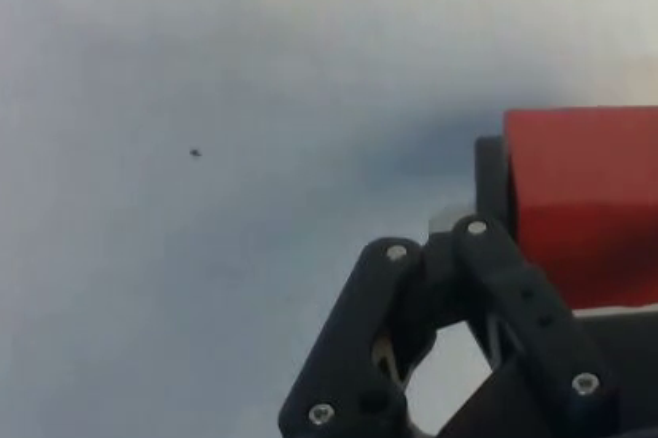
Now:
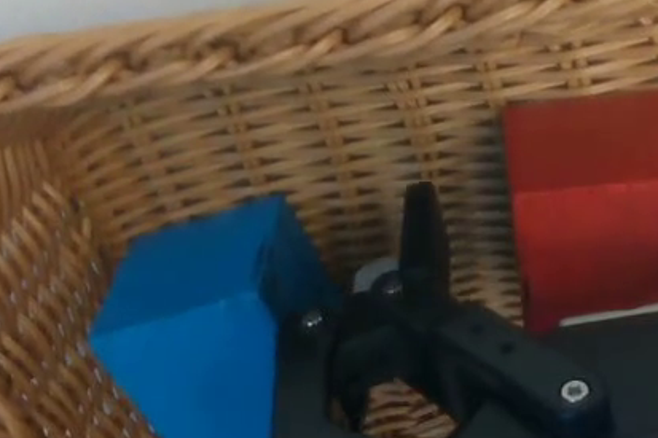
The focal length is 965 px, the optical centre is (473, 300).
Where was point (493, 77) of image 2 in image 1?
out of view
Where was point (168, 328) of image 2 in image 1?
out of view
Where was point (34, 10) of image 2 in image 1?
out of view
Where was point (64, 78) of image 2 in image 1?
out of view
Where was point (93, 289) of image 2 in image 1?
out of view
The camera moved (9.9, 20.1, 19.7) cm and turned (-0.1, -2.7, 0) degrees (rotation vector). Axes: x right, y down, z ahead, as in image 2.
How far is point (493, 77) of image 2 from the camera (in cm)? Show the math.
In image 1: out of view, so can't triangulate
Depth by eye ≈ 26.8 cm
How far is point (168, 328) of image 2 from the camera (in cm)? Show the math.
In image 1: out of view, so can't triangulate
Depth by eye ≈ 24.8 cm
